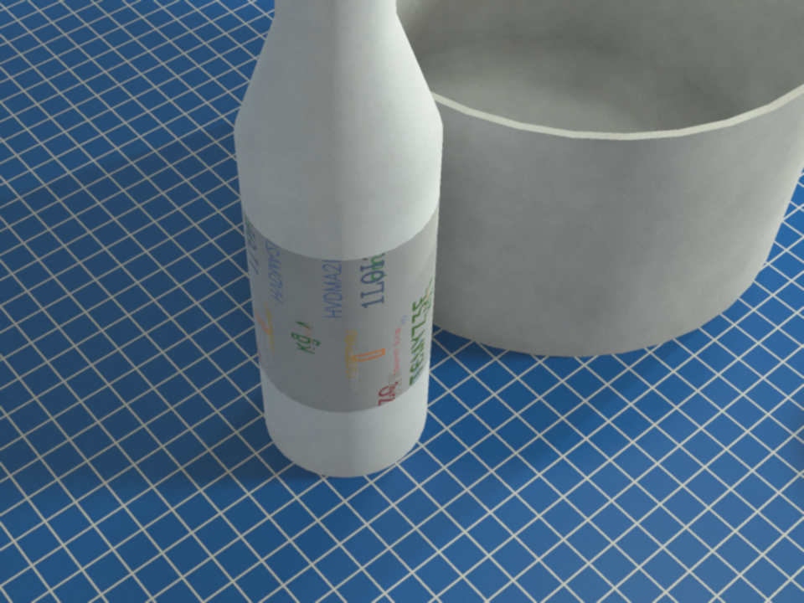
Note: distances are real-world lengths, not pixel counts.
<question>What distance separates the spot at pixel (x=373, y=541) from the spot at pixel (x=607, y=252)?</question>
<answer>approximately 12.8 cm</answer>
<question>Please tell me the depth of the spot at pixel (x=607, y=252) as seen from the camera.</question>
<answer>approximately 43.7 cm</answer>
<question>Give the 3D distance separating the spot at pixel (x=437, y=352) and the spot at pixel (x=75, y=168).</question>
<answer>approximately 18.4 cm</answer>
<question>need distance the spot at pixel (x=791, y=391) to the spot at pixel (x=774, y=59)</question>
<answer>approximately 14.6 cm</answer>
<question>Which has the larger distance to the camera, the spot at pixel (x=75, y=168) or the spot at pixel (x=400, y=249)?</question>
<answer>the spot at pixel (x=75, y=168)</answer>
